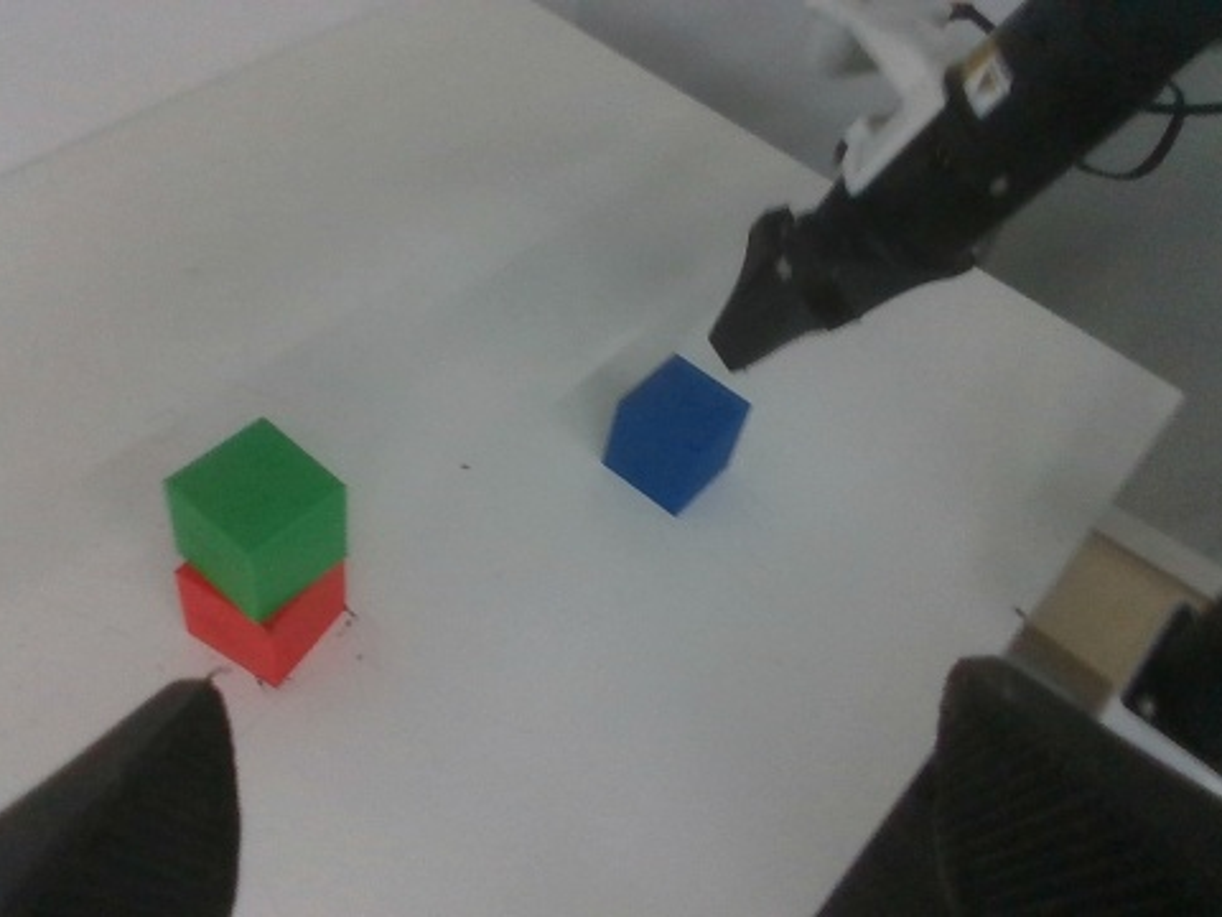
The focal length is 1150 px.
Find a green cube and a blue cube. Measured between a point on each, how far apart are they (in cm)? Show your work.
Green cube: at (255, 497), depth ≈ 43.7 cm
Blue cube: at (681, 416), depth ≈ 57.1 cm
Gap in the image plane ≈ 18.0 cm
Depth gap = 57.1 - 43.7 = 13.4 cm
Total distance = sqrt(gap in the image plane^2 + depth gap^2) = sqrt(18.0^2 + 13.4^2) = 22.4 cm
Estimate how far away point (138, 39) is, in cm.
71.4
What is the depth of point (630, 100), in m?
0.824
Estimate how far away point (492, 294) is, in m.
0.685
